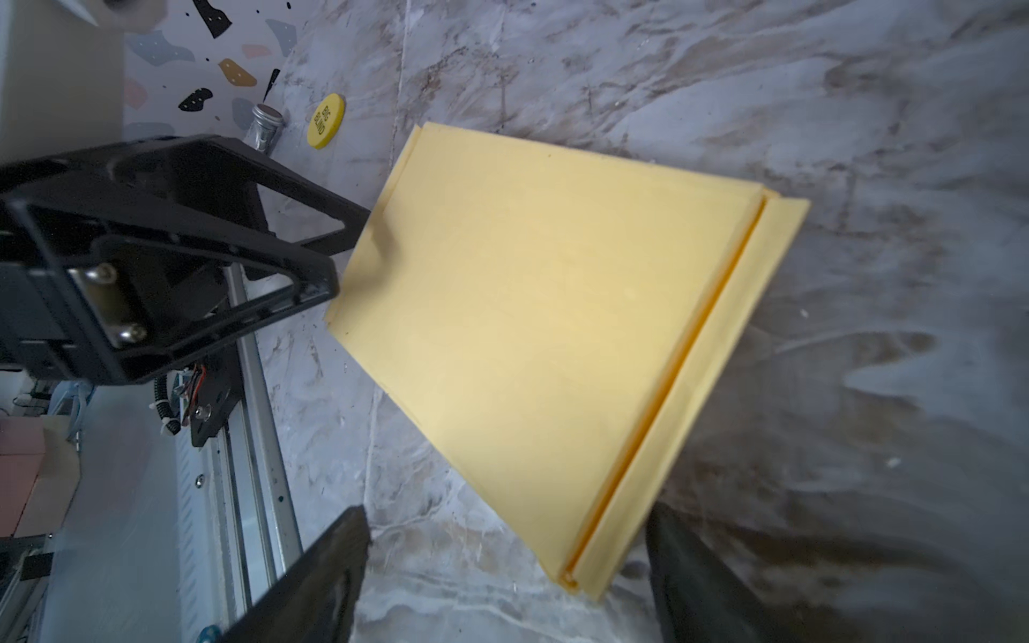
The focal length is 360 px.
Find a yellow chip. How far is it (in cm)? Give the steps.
Pixel: (326, 121)
Edges: (313, 146), (339, 95)
Span in the image = sqrt((339 - 313)^2 + (146 - 95)^2) = 57 px
Physical span: about 4.9 cm
Depth = focal length * physical span / span in the image = 360 * 4.9 / 57 = 30.9 cm
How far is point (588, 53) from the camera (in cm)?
18.0
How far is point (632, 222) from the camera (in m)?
0.102
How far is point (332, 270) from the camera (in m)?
0.140
